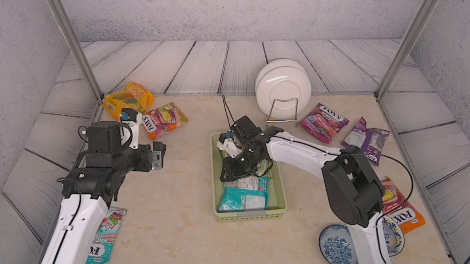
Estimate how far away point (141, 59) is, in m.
1.136
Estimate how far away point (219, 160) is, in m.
1.020
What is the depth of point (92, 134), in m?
0.562
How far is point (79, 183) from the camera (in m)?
0.517
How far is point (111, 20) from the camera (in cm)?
101.9
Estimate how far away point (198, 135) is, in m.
1.105
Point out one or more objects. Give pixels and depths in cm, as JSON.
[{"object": "pink yellow Fox's candy bag", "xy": [156, 122], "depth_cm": 112.1}, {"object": "yellow orange candy bag", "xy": [134, 96], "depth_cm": 117.4}, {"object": "pink Fox's berries candy bag", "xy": [323, 123], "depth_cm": 111.0}, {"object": "teal red Fox's fruits bag", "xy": [102, 246], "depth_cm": 82.6}, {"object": "white plate", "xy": [283, 86], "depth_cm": 104.0}]
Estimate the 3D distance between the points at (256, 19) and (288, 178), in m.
0.545
